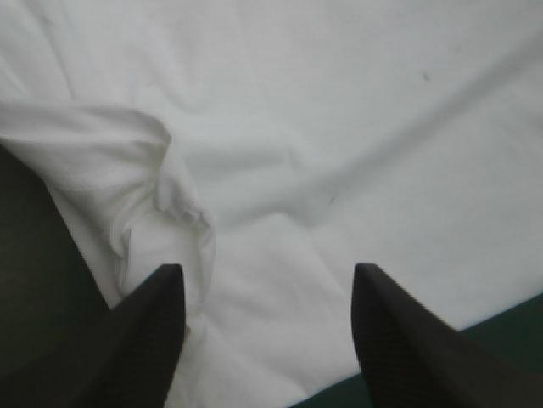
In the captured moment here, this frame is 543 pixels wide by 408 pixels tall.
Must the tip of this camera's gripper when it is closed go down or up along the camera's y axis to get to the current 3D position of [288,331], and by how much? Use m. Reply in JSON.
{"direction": "down", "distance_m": 0.044}

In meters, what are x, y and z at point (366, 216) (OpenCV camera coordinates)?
(0.052, 0.017, 0.220)

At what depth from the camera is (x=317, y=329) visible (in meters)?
0.217

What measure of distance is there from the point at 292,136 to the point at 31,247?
0.426 ft

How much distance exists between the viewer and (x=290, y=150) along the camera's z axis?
8.20 inches

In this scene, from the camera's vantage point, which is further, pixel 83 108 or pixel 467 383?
pixel 83 108

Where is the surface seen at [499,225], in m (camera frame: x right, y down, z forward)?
(0.128, 0.024, 0.235)

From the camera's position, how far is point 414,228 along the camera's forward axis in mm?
225

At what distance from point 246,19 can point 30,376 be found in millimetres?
173

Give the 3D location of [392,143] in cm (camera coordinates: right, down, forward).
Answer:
(6.5, -2.1, 21.8)

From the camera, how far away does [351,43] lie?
0.688 ft

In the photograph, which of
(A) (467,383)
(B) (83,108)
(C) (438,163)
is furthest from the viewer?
(C) (438,163)

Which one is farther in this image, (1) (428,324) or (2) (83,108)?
(2) (83,108)

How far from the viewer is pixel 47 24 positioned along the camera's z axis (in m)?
0.178

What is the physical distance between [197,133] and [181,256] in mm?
58

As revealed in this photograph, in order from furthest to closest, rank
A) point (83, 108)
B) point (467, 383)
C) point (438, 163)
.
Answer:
point (438, 163), point (83, 108), point (467, 383)

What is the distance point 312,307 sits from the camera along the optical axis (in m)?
0.217

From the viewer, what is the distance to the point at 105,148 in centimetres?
16.2

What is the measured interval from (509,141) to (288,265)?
0.139m

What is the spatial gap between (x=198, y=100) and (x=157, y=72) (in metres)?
0.022

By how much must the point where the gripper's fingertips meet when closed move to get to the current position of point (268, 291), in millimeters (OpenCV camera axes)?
(-1, 23, 91)

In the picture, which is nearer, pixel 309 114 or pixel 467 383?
pixel 467 383

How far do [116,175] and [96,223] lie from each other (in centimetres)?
2.5

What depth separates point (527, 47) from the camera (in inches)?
8.97

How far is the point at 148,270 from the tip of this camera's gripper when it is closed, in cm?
7.0

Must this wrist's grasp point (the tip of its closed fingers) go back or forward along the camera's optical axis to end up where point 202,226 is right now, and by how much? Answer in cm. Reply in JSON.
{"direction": "forward", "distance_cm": 5.8}

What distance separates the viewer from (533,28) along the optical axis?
22.7cm
